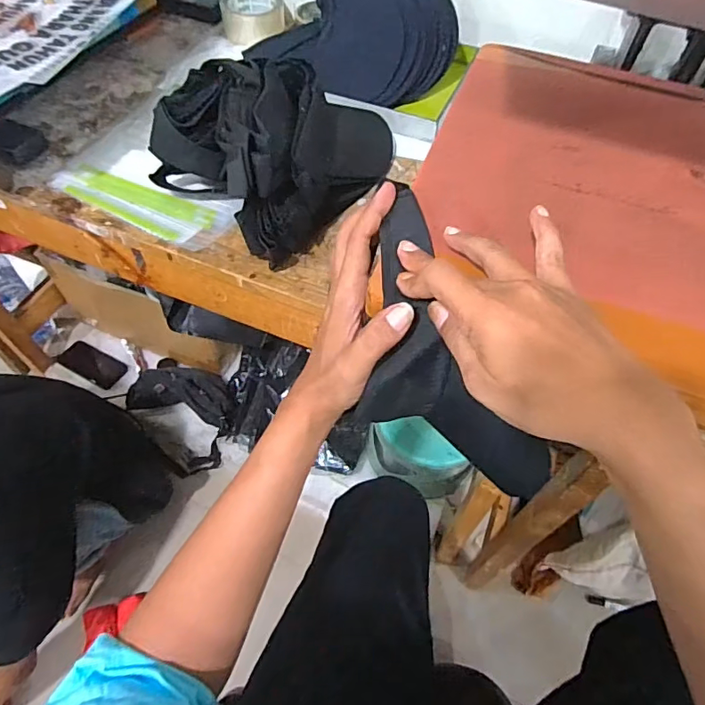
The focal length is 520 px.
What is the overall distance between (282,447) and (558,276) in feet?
0.770

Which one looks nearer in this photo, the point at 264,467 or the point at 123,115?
the point at 264,467

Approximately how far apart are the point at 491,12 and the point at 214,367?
35.91 inches

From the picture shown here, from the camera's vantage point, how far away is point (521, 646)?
3.365 feet

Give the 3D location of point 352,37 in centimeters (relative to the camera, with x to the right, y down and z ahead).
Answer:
(0.1, -42.2, 69.2)

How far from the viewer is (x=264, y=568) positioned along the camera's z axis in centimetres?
40.5

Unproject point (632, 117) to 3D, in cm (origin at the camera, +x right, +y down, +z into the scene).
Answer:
(27.4, -23.0, 50.4)

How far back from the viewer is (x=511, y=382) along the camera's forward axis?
0.955 feet

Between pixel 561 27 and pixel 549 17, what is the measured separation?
21 millimetres

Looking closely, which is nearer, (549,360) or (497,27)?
(549,360)

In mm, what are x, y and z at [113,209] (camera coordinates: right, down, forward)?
(-284, -170, 612)

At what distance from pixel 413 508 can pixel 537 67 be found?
0.537 m

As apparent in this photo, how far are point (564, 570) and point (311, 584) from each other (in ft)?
1.837

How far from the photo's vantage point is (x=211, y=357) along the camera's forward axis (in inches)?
49.40

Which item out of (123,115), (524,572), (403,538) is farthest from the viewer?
(524,572)

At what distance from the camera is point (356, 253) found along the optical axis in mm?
397

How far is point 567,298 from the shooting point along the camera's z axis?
31.9 centimetres

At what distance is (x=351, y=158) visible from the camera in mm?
603

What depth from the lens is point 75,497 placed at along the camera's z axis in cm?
82.4

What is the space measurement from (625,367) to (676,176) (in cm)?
25.8

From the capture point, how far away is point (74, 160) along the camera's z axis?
66.7 centimetres

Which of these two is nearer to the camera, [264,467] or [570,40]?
[264,467]

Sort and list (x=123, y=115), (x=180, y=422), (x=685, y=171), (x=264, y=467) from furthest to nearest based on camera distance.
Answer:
(x=180, y=422) → (x=123, y=115) → (x=685, y=171) → (x=264, y=467)
